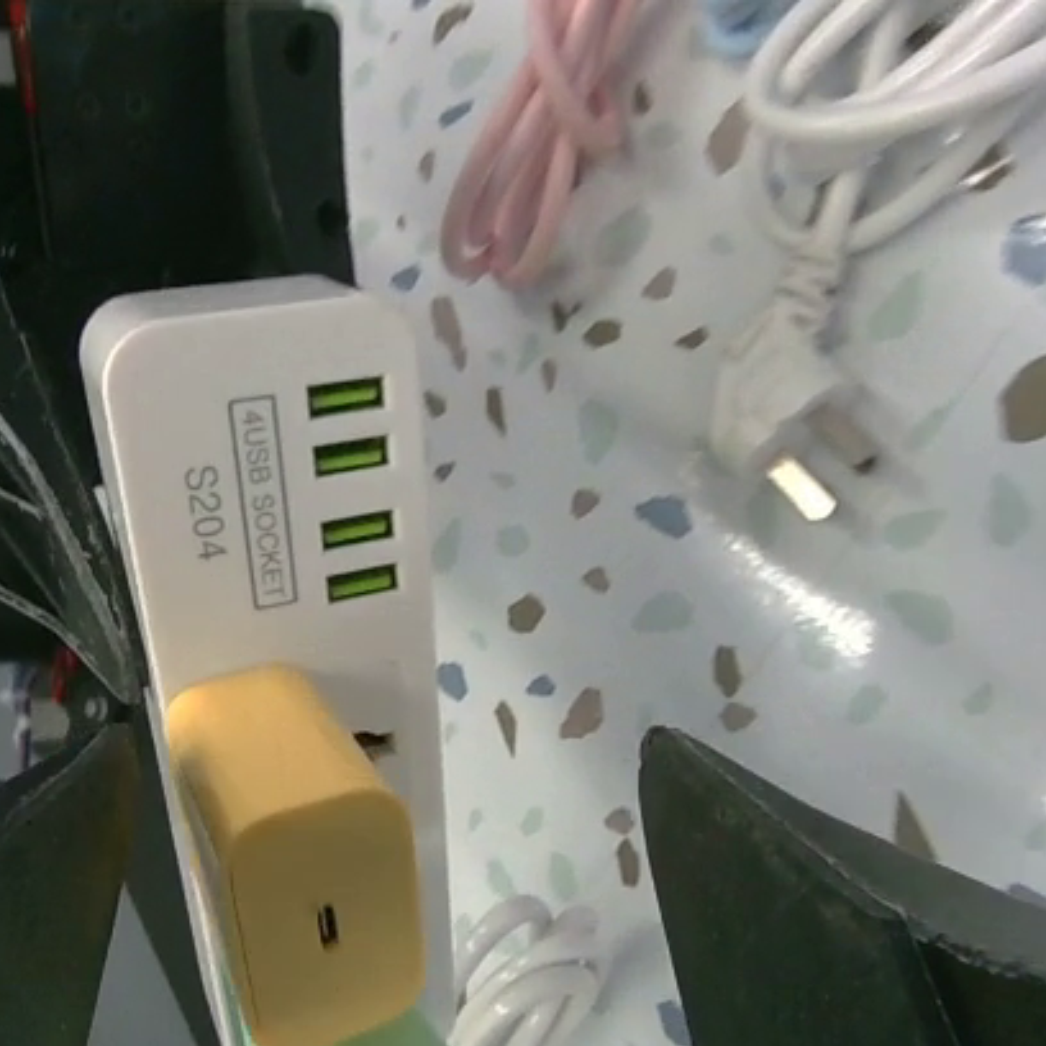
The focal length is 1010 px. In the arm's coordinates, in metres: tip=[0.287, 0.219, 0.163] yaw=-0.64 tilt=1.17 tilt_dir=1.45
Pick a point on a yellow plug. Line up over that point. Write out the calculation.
Yellow plug: pixel (308, 839)
Spot straight below the gripper: (385, 752)
Gap right in the image ≈ 0.006 m, ignoring height (the point only appears left of the landing spot because of the viewpoint)
Gap up in the image ≈ -0.010 m
Image right, in the arm's axes = (cos(yaw), sin(yaw)) = (cos(-0.64), sin(-0.64)) = (0.802, -0.597)
Image up, in the arm's axes = (-sin(yaw), cos(yaw)) = (0.597, 0.802)
Move = gap right · image right + gap up · image up = 0.006 · (0.802, -0.597) + (-0.010) · (0.597, 0.802) = (-0.001, -0.012) m
Target = tip + move = (0.287, 0.219) + (-0.001, -0.012) = (0.286, 0.207) m
Length of the move = √((-0.001)² + (-0.012)²) = 0.012 m
Already lined up (within 0.02 m)? 0.012 < 0.02, so yes
